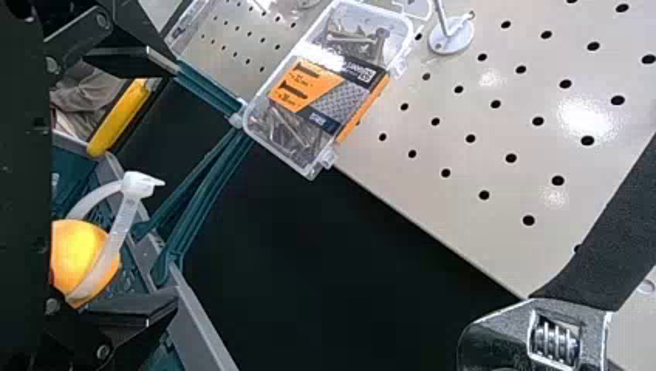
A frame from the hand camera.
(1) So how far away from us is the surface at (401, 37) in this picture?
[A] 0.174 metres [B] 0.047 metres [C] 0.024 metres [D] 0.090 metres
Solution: A
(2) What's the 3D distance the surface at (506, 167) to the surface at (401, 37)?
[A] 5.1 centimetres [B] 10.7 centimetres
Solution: B
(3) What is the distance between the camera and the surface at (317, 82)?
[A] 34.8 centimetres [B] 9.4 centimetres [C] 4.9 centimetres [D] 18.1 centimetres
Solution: D
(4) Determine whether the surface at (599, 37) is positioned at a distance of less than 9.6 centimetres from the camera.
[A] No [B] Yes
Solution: A
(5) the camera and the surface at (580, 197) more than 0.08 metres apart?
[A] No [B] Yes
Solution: B
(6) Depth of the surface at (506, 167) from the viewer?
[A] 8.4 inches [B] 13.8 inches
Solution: A
